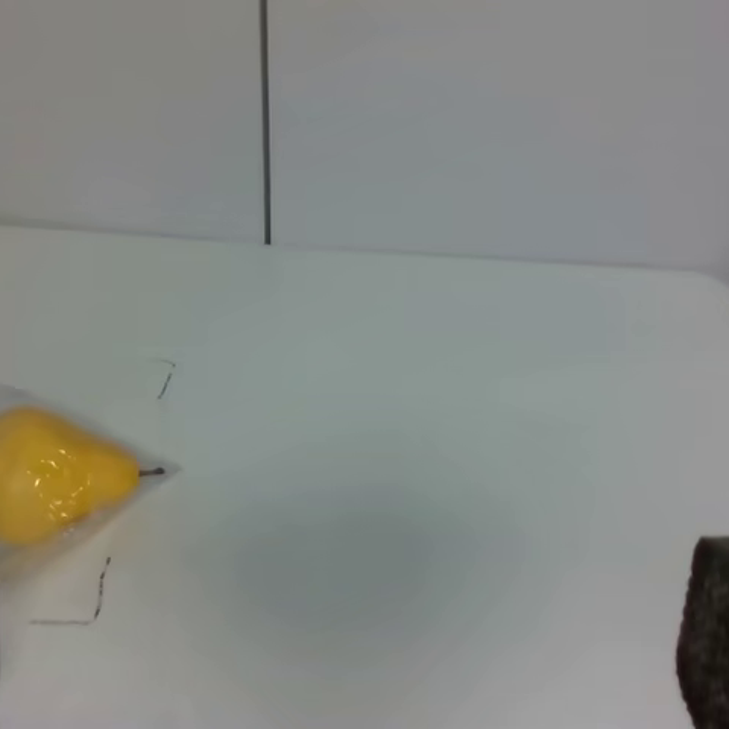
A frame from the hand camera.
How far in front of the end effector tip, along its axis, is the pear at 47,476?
35.3 centimeters

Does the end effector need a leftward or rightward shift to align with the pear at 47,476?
left

